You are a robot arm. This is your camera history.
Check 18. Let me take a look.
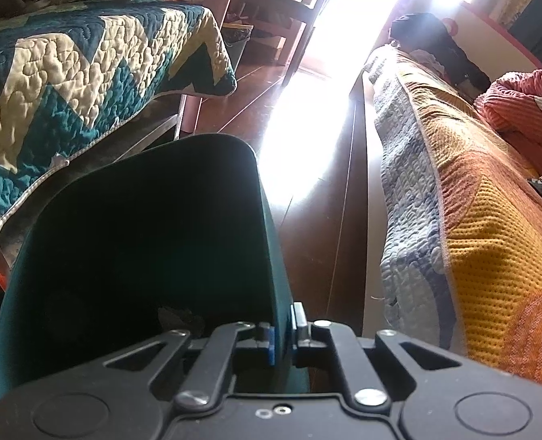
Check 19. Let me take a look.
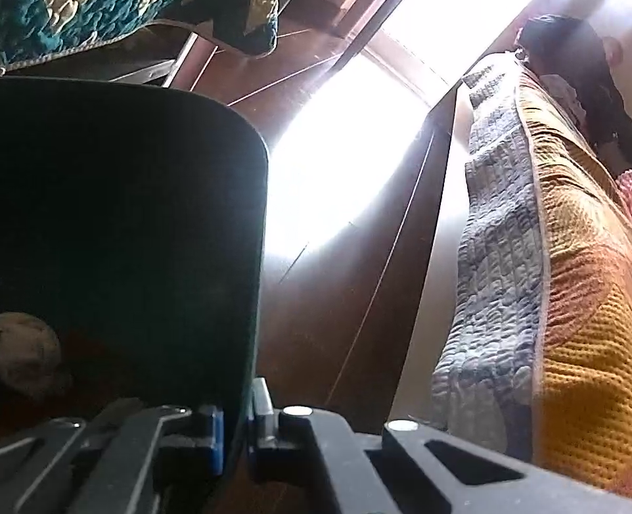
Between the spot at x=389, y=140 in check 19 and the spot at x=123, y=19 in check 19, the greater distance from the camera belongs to the spot at x=389, y=140 in check 19.
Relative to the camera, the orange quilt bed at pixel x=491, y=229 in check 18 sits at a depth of 0.19 m.
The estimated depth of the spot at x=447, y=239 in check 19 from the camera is 0.63 m.
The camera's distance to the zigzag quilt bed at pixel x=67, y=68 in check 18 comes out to 0.25 m.
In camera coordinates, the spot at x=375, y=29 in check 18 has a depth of 1.32 m.
